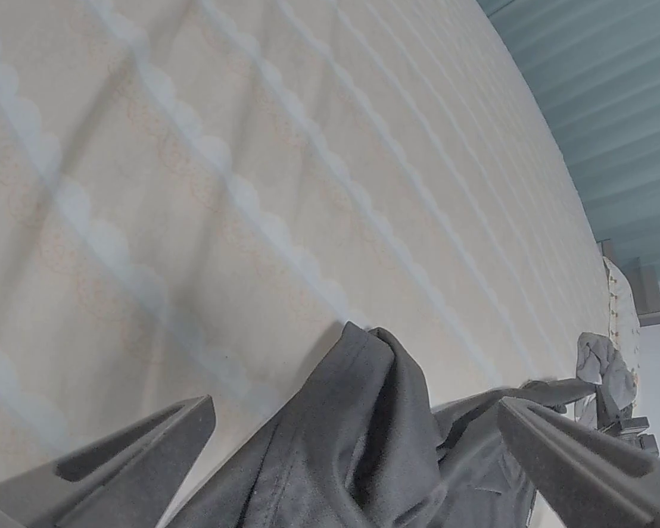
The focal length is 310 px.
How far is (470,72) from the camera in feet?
1.546

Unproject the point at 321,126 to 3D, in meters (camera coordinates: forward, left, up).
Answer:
(0.217, 0.007, 0.102)

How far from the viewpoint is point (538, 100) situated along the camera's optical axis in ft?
3.597

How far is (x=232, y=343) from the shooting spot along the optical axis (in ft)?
0.497

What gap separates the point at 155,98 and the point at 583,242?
116.1cm

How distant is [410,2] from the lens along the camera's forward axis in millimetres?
396

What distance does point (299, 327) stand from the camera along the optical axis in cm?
17.6

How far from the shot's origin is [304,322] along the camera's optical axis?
0.179 m

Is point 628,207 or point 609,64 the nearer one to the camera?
point 609,64

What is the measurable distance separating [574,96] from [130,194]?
1.587 meters

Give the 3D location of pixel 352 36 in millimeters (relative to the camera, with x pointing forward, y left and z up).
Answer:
(269, -20, 233)

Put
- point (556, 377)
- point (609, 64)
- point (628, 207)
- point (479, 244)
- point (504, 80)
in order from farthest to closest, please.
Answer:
point (628, 207) > point (609, 64) > point (504, 80) > point (556, 377) > point (479, 244)

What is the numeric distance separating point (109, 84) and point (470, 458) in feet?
1.197

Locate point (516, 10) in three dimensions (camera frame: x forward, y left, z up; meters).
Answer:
(0.899, -0.753, 1.050)

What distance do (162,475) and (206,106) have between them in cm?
18.0

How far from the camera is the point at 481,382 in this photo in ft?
0.921

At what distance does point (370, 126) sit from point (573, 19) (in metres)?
1.372

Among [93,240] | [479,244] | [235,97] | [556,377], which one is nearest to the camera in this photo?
[93,240]

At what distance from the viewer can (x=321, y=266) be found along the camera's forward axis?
19.3 cm

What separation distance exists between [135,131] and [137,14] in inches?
3.53

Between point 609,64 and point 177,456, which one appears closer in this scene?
point 177,456

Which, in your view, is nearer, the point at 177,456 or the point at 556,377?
the point at 177,456

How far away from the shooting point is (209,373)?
14.2 cm
